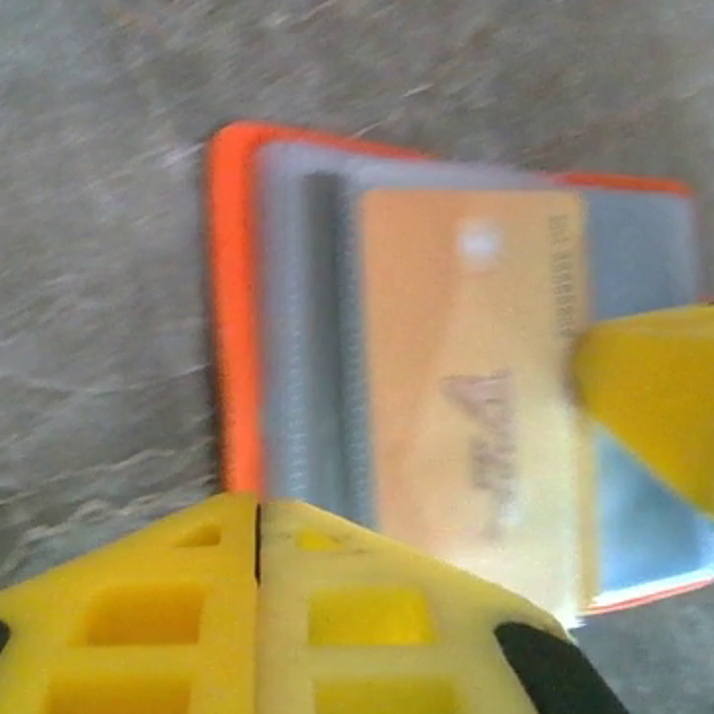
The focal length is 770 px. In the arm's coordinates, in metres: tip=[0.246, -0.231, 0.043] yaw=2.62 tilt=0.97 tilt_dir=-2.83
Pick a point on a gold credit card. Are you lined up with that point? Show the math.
Gold credit card: at (475, 373)
Going straight down, the gripper lands at: (131, 518)
Error right in the picture ≈ 0.062 m
Error up in the picture ≈ 0.023 m
Picture right, in the arm's axes = (cos(yaw), sin(yaw)) = (cos(2.62), sin(2.62)) = (-0.867, 0.498)
Picture up, in the arm's axes = (-sin(yaw), cos(yaw)) = (-0.498, -0.867)
Move = error right × picture right + error up × picture up = 0.062 × (-0.867, 0.498) + 0.023 × (-0.498, -0.867) = (-0.065, 0.011) m
Target = tip + move = (0.246, -0.231) + (-0.065, 0.011) = (0.181, -0.220) m
Length of the move = √((-0.065)² + 0.011²) = 0.066 m
Lined up (within 0.02 m)? 0.066 ≥ 0.02, so no
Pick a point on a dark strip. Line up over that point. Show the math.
Dark strip: at (326, 334)
Going straight down, the gripper lands at: (131, 518)
Error right in the picture ≈ 0.031 m
Error up in the picture ≈ 0.029 m
Picture right, in the arm's axes = (cos(yaw), sin(yaw)) = (cos(2.62), sin(2.62)) = (-0.867, 0.498)
Picture up, in the arm's axes = (-sin(yaw), cos(yaw)) = (-0.498, -0.867)
Move = error right × picture right + error up × picture up = 0.031 × (-0.867, 0.498) + 0.029 × (-0.498, -0.867) = (-0.041, -0.010) m
Target = tip + move = (0.246, -0.231) + (-0.041, -0.010) = (0.205, -0.241) m
Length of the move = √((-0.041)² + (-0.010)²) = 0.042 m
Already lined up (within 0.02 m)? 0.042 ≥ 0.02, so no
